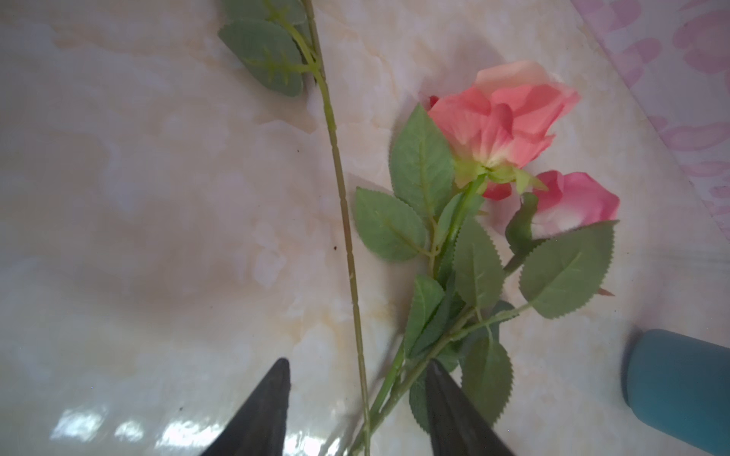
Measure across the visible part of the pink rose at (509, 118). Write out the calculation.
Actual size ≈ 5.5 cm
Endpoints: (489, 68), (527, 163)
Size in the image = √((527 − 489)² + (163 − 68)²) = 102 px
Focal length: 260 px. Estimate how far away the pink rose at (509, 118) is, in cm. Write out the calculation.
Depth = focal length × actual size / size in the image = 260 × 5.5 / 102 = 14.0 cm
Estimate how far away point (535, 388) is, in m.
0.221
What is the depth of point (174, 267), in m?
0.114
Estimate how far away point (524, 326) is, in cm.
21.2
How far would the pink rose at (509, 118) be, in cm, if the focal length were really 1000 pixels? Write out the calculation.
Depth = focal length × actual size / size in the image = 1000 × 5.5 / 102 = 53.9 cm
